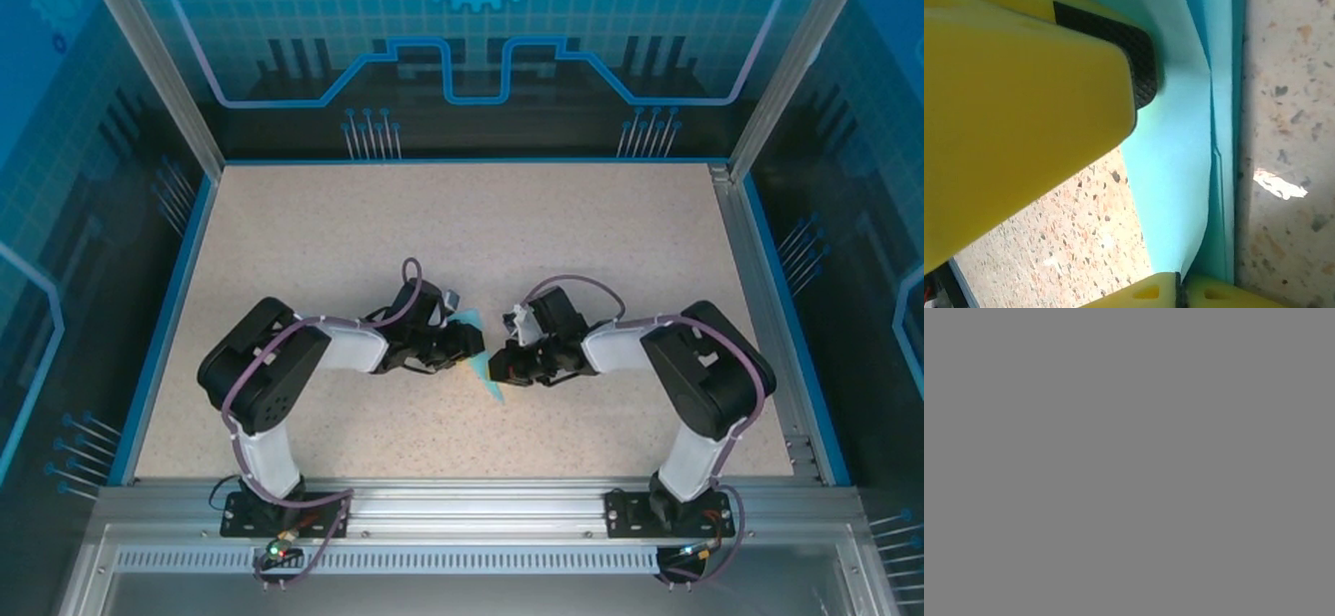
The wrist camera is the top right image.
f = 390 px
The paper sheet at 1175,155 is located 34 millimetres from the end effector's fingertips.
